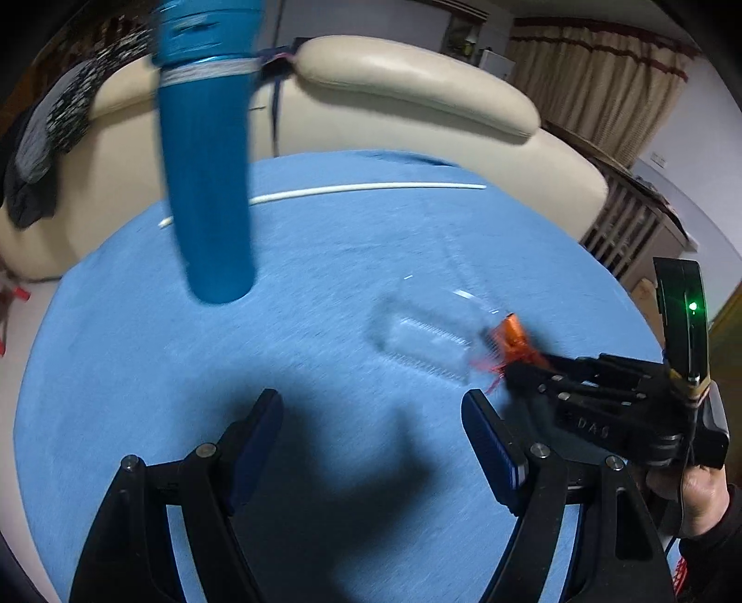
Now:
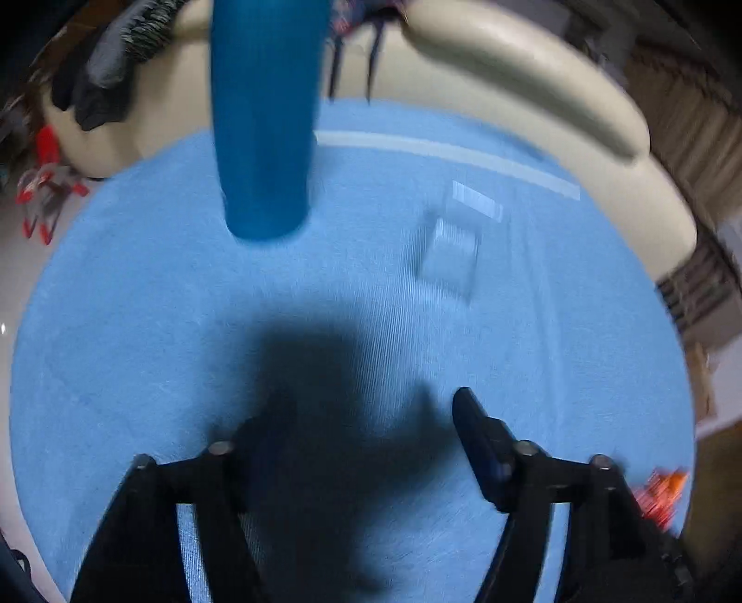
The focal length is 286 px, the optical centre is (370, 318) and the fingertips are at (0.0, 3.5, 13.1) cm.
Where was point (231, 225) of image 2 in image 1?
[196, 290]
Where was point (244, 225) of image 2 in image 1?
[208, 287]
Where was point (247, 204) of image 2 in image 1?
[208, 267]
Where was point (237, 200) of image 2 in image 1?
[199, 265]
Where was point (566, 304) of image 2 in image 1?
[501, 289]
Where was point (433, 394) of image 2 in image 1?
[411, 419]
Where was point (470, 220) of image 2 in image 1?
[395, 243]
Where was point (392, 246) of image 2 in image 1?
[334, 280]
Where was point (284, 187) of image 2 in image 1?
[231, 250]
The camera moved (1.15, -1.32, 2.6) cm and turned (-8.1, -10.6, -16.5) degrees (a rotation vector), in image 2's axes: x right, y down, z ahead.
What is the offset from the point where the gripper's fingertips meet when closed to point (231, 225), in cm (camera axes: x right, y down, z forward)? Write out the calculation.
In image 1: (196, 290)
Lens distortion: too large to triangulate
Depth: about 16.8 cm
Right of the camera: about -9.3 cm
Down from the camera: about -6.3 cm
From the fingertips = (right, down, depth) - fingertips = (-9.3, -6.3, 16.8) - (0.0, 3.5, 13.1) = (-9.3, -9.8, 3.7) cm
Between the fingers? no
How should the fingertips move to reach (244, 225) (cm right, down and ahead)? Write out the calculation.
In image 1: (208, 287)
Lens distortion: too large to triangulate
Depth: about 16.5 cm
Right of the camera: about -8.1 cm
Down from the camera: about -6.0 cm
From the fingertips = (right, down, depth) - fingertips = (-8.1, -6.0, 16.5) - (0.0, 3.5, 13.1) = (-8.1, -9.5, 3.4) cm
Between the fingers? no
